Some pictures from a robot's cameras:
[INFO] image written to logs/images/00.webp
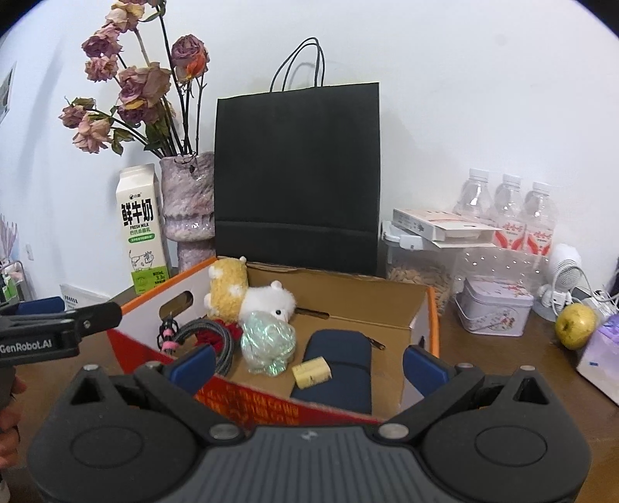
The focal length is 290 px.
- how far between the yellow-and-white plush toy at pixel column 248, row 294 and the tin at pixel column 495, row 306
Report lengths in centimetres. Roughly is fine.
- 33 centimeters.
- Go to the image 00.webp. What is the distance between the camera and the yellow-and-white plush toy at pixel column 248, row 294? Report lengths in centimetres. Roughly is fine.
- 36 centimeters.
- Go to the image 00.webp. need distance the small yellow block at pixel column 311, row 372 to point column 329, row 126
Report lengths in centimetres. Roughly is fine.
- 29 centimeters.
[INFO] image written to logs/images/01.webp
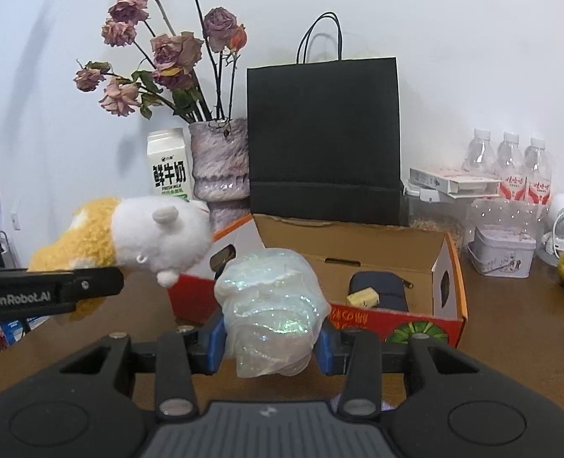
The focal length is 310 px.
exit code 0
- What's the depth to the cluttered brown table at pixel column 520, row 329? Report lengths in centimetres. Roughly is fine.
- 28 centimeters.
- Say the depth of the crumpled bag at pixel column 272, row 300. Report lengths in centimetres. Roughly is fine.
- 12 centimeters.
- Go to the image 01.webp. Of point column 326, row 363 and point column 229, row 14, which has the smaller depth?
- Point column 326, row 363.
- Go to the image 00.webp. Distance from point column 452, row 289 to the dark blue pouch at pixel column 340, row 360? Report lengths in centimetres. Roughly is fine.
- 22 centimeters.
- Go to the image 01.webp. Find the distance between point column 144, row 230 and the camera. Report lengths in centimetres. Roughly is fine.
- 17 centimeters.
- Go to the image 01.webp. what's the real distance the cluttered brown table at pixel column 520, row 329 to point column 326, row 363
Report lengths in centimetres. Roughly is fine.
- 34 centimeters.
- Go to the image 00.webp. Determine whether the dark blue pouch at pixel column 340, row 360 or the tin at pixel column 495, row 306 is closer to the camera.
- The dark blue pouch.
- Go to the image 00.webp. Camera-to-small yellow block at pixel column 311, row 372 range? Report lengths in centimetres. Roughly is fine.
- 24 centimeters.
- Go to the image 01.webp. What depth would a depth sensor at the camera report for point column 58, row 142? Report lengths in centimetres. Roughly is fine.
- 82 centimeters.
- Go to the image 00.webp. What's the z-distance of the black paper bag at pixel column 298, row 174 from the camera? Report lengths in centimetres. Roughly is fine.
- 37 centimeters.
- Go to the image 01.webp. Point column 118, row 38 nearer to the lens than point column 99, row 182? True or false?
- True.
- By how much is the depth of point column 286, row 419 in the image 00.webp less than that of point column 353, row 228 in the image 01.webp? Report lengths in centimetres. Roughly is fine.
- 28 centimeters.
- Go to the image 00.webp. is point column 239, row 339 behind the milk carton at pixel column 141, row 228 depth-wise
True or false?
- False.
